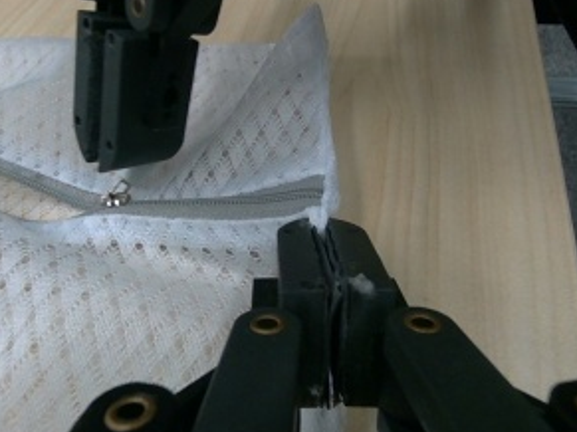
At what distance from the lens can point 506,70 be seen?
0.163 metres

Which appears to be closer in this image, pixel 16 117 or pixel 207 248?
pixel 207 248

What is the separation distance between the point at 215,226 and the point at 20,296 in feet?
0.194

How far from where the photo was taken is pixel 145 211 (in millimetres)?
128

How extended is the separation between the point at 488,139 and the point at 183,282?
0.355 ft

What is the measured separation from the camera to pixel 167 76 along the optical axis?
0.356ft

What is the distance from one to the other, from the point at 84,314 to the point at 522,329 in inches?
4.48

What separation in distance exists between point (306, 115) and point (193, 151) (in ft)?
0.131

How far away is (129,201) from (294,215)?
5.7 cm

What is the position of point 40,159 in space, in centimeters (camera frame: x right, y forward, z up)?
(-8.7, 14.9, 2.0)

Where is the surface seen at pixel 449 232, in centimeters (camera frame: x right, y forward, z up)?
(4.6, 12.4, -0.5)

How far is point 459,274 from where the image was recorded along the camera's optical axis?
116 millimetres

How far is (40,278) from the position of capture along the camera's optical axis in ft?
0.390

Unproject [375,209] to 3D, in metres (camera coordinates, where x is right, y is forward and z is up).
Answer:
(0.026, 0.130, 0.002)

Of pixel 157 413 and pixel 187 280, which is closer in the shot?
pixel 157 413

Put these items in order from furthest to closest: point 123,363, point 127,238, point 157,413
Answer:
point 127,238 > point 123,363 > point 157,413

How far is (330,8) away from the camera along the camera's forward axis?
19.5cm

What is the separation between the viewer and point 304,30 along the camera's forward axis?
165mm

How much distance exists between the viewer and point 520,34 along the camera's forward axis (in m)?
0.175

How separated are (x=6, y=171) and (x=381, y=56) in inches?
5.76

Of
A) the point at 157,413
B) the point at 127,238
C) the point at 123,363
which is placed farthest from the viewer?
the point at 127,238

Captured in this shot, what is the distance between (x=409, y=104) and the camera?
15.5 cm

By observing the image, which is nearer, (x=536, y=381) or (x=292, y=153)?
(x=536, y=381)
